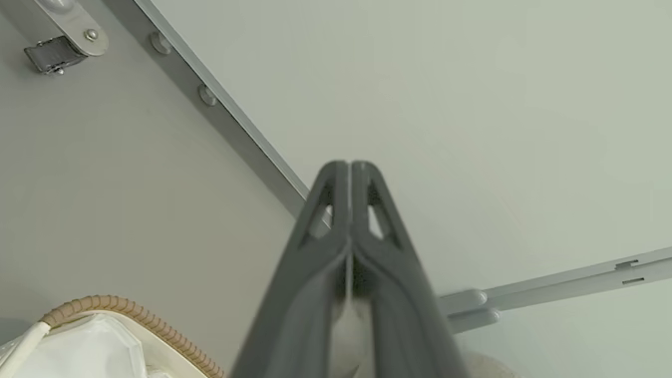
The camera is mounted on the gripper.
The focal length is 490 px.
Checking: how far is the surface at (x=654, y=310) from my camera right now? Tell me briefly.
34.5 inches.
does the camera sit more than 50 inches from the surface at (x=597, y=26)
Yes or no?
No
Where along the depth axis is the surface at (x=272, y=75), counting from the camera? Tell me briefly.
It's about 26.4 inches away.
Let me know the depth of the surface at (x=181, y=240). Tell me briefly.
Approximately 26.0 inches.
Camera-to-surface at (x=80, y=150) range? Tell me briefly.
The depth is 22.5 inches.
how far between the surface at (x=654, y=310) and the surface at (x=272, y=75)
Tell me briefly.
About 31.2 inches apart.
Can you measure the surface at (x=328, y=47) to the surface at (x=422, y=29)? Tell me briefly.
Around 4.9 inches, point to point.
